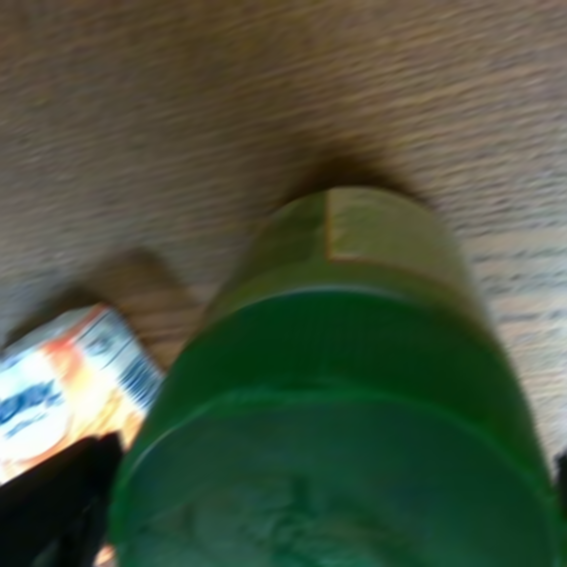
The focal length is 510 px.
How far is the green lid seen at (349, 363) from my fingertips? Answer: 1.3 inches.
